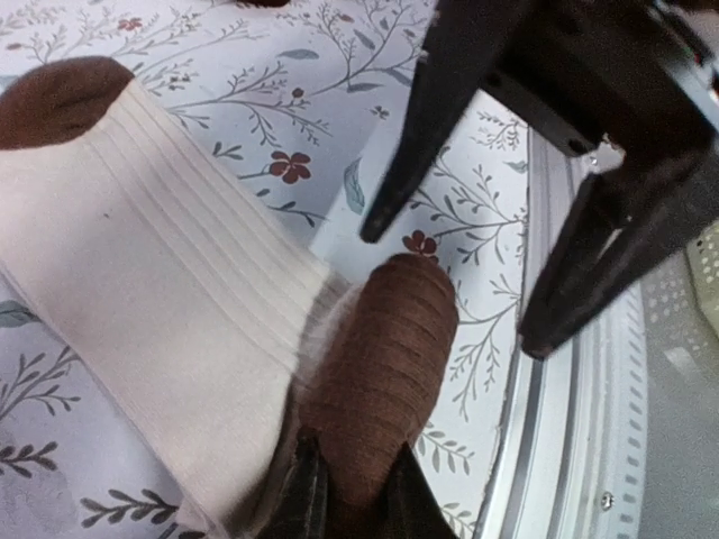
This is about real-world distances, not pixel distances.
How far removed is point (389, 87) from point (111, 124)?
14.9 centimetres

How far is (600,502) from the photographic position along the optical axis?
0.137 meters

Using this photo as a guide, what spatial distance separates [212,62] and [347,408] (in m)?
0.162

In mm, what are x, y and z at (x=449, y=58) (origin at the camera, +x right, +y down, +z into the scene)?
(20, -44, 72)

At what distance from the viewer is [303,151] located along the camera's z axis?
0.505ft

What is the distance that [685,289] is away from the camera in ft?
0.998

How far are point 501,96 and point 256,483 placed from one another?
14.5cm

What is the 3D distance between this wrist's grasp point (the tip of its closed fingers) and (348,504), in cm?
2.5

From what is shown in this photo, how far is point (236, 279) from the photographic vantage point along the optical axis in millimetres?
113

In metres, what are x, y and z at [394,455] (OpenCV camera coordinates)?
(0.009, 0.044, 0.080)

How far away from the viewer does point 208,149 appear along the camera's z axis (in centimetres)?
13.4

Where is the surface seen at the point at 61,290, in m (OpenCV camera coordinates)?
(-0.085, 0.008, 0.088)

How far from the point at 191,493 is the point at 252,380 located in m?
0.036

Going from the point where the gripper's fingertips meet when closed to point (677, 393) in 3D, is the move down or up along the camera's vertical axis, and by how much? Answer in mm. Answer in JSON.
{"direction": "down", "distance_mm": 48}

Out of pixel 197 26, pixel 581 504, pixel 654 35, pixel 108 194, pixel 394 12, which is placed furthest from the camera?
pixel 394 12

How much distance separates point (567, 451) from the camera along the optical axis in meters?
0.144

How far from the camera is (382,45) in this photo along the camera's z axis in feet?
0.743

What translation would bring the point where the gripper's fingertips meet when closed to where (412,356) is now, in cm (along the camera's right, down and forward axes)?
(1.4, -2.8, 0.0)

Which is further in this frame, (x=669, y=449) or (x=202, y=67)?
(x=669, y=449)

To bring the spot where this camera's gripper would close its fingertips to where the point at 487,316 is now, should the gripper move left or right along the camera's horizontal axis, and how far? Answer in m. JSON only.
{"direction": "right", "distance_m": 0.056}

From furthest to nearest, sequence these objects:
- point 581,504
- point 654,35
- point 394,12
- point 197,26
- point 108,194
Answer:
point 394,12 → point 197,26 → point 581,504 → point 108,194 → point 654,35

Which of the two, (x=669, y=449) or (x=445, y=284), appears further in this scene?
(x=669, y=449)

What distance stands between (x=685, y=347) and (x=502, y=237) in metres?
0.243

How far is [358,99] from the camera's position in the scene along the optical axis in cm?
18.6

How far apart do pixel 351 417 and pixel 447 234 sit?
0.108 meters

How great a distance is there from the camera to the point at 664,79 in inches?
2.56

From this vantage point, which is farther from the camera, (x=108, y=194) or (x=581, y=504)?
(x=581, y=504)
